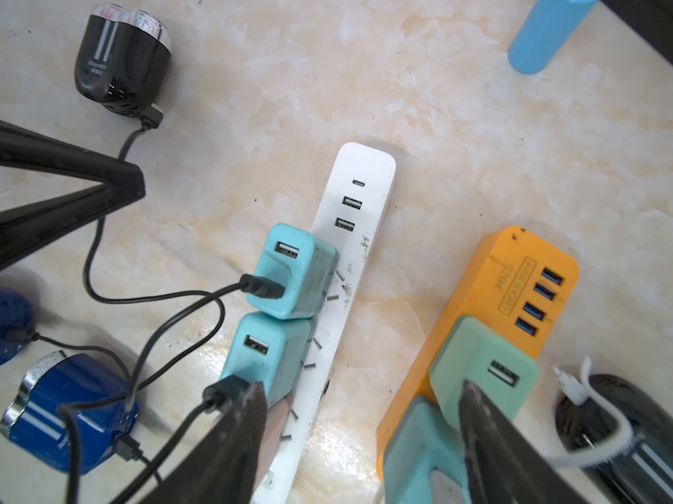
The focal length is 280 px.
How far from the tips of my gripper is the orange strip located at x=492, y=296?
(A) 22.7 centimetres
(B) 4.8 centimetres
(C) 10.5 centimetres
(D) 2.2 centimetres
C
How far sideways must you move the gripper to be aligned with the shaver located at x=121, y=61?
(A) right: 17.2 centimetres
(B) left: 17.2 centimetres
B
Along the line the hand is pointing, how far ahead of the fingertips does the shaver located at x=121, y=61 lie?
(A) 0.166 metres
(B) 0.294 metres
A
